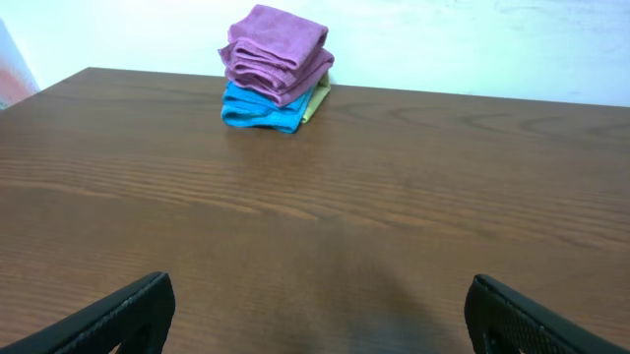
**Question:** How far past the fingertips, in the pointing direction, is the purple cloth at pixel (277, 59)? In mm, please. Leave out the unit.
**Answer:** 358

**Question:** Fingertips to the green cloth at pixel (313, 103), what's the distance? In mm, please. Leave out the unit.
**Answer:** 444

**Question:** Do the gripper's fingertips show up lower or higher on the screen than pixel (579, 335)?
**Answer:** higher

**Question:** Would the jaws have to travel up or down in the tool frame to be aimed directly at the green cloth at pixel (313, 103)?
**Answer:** down

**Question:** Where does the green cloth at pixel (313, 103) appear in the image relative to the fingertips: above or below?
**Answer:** above

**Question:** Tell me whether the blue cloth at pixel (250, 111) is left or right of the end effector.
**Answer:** left

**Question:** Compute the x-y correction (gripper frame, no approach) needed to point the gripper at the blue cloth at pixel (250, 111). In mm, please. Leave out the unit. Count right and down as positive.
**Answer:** -95, 43

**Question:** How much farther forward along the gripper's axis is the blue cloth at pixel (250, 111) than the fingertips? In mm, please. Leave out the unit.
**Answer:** 376

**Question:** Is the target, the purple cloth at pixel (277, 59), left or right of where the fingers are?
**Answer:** left

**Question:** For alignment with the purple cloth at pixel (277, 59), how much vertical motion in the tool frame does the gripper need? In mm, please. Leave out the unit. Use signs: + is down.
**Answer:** -29

